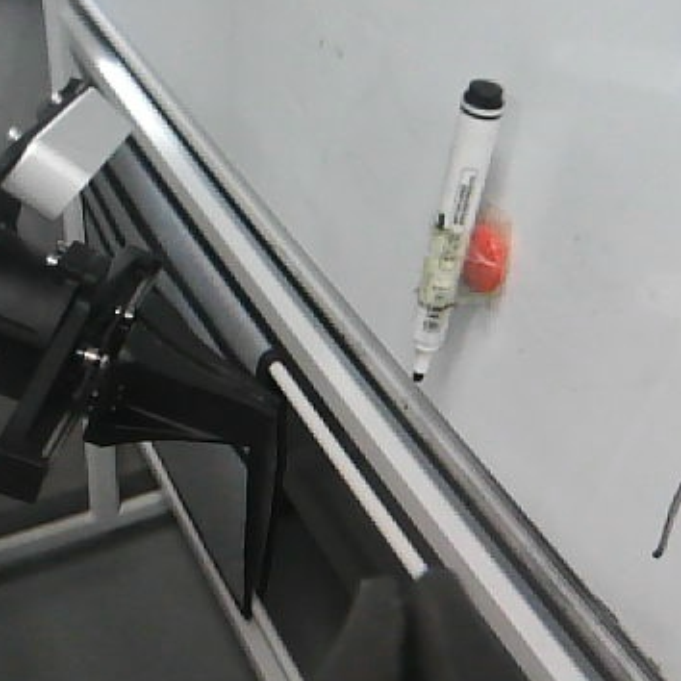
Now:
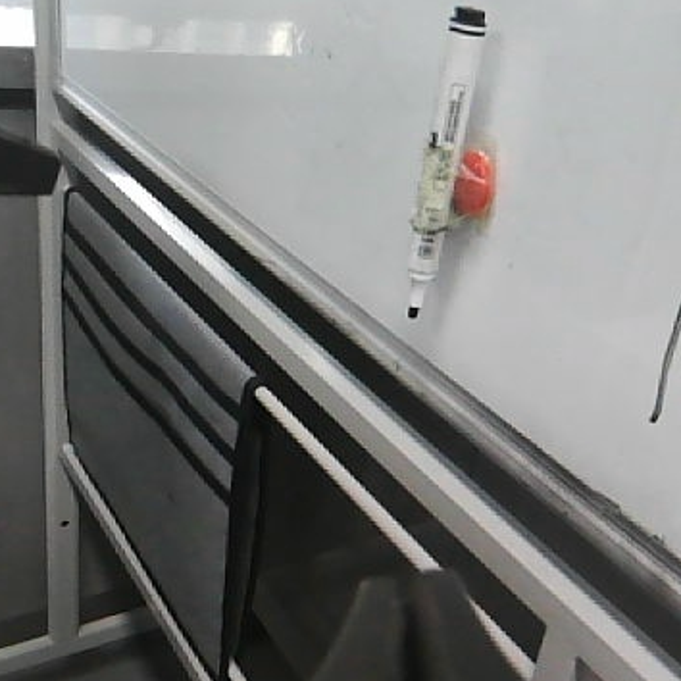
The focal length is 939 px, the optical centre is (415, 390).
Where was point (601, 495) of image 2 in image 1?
[600, 602]
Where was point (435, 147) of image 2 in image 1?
[442, 228]
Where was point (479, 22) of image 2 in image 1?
[495, 103]
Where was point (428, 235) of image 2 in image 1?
[433, 311]
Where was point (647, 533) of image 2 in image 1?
[643, 655]
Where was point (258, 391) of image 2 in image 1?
[274, 366]
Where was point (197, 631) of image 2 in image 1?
[224, 564]
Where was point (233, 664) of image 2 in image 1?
[255, 598]
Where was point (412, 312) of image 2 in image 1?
[417, 377]
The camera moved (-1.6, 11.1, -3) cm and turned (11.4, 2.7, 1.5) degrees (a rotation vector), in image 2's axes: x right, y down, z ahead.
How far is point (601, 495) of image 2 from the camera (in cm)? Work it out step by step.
Same point in image 1: (600, 602)
Lens distortion: small
Without the rotation = (600, 602) rotated by (-11.4, -2.7, -1.5) degrees = (574, 803)
Shift in y = 803 - 495 = 308 px
Pixels from centre = 803 - 390 = 413 px
Depth = (focal length · move down - pixels from centre · move ahead) / shift = (939 · 11.1 - 413 · (-3)) / 308 = (10422.9 - (-1239)) / 308 = 11661.9 / 308 = 37.9 cm
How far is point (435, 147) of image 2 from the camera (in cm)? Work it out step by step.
Same point in image 1: (442, 228)
Lens distortion: small
Without the rotation = (442, 228) rotated by (-11.4, -2.7, -1.5) degrees = (396, 416)
Shift in y = 416 - 147 = 269 px
Pixels from centre = 416 - 390 = 26 px
Depth = (focal length · move down - pixels from centre · move ahead) / shift = (939 · 11.1 - 26 · (-3)) / 269 = (10422.9 - (-78)) / 269 = 10500.9 / 269 = 39.0 cm
